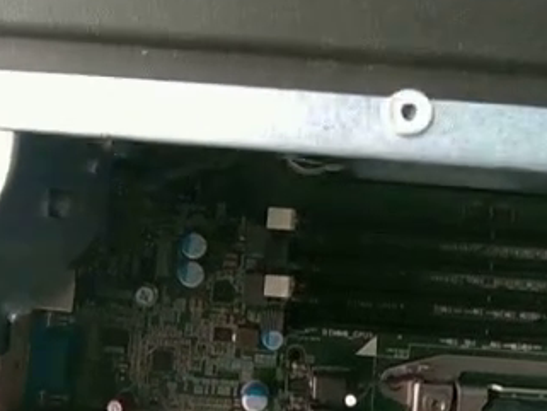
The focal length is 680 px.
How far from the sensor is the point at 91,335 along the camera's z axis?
0.217 metres

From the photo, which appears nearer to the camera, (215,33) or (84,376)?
(215,33)

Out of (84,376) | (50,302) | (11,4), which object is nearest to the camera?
(11,4)

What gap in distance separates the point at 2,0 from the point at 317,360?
0.561ft

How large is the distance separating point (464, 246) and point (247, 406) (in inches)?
3.38

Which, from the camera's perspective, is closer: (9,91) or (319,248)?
(9,91)

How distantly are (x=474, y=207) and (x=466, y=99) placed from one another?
0.157m

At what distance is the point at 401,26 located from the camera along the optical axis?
0.071m

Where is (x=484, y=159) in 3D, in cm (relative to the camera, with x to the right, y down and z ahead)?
(2.2, -0.5, 7.3)

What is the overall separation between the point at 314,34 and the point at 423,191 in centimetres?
15.8

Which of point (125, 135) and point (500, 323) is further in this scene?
point (500, 323)

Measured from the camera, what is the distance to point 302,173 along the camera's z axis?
21.3 centimetres

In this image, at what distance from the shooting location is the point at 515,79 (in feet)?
0.239

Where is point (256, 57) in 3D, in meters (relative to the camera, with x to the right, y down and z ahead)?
(-0.002, -0.016, 0.072)

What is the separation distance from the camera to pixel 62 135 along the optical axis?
7.3 cm

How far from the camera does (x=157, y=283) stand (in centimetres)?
21.9

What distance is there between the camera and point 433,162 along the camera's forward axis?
0.240 ft

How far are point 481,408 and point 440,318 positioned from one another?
0.030m

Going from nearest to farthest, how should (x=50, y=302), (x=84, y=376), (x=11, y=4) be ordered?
(x=11, y=4) → (x=50, y=302) → (x=84, y=376)

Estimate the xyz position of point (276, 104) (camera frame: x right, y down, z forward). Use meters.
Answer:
(0.000, -0.011, 0.072)

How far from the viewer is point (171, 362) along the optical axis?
0.218 metres

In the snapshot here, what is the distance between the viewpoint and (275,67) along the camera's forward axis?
0.236 feet

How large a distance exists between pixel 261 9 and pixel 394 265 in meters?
0.160
